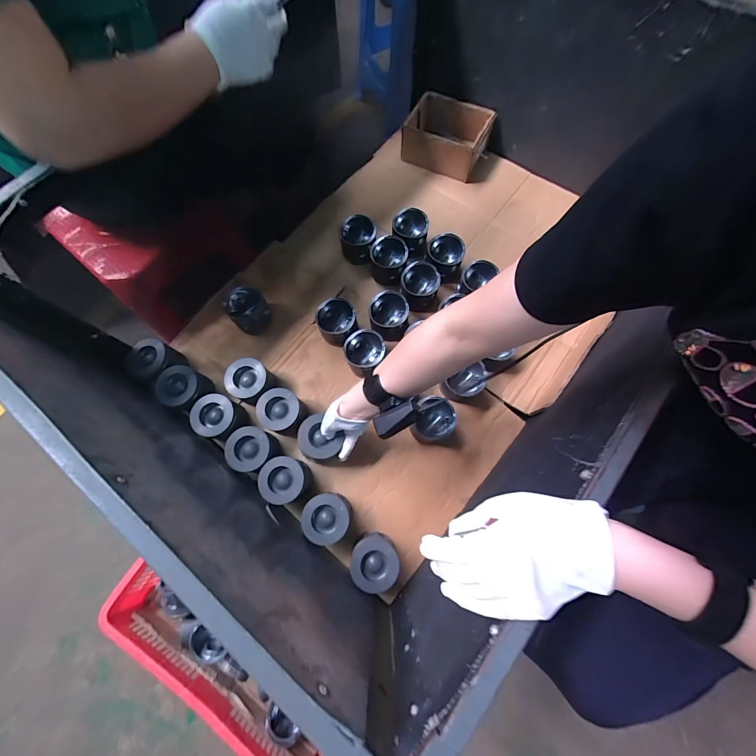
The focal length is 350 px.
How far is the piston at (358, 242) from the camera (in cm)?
84.5
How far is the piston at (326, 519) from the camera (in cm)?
65.4
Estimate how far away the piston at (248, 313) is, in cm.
79.0
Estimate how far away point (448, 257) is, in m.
0.783
